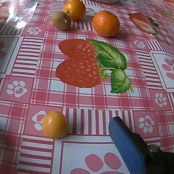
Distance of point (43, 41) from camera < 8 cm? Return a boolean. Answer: False
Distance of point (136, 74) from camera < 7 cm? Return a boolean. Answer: False
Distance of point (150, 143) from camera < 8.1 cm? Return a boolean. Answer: False
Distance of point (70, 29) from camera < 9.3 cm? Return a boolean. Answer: False
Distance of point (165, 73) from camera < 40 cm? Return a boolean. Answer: True
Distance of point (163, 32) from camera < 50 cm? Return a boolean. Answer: True
